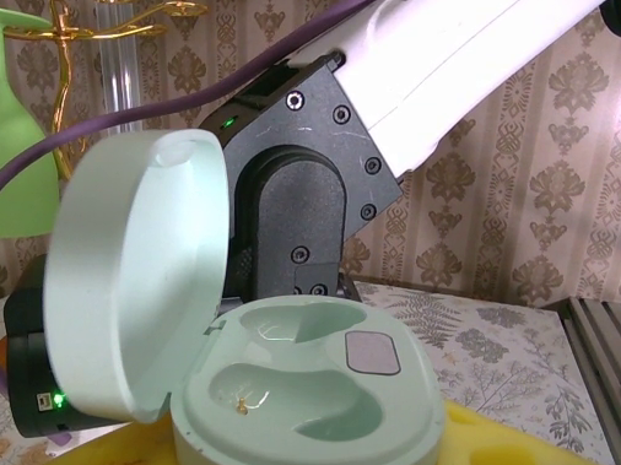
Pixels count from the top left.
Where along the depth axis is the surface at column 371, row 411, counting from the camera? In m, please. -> 0.071 meters
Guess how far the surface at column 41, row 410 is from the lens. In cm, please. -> 16.4 centimeters
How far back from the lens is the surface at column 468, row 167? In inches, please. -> 26.8 inches
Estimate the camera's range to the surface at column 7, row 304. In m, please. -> 0.166 meters
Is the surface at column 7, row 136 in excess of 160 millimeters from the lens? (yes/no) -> yes
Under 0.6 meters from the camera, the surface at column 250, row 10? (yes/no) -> no
